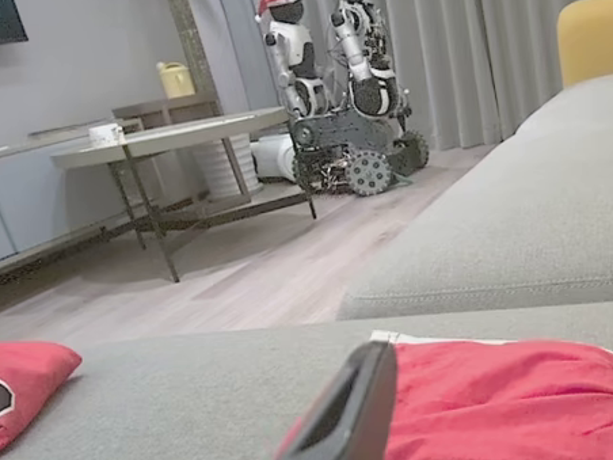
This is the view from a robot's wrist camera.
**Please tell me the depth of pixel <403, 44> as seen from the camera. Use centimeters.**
Approximately 399.2 cm.

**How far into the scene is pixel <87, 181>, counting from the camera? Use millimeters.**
About 2930 mm.

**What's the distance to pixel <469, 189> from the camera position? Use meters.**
Depth: 1.073 m.

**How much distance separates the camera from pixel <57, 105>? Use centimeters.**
336.0 cm from the camera.

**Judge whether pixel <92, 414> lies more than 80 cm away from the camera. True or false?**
false

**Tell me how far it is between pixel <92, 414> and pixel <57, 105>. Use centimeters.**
Somewhere around 301.5 cm.

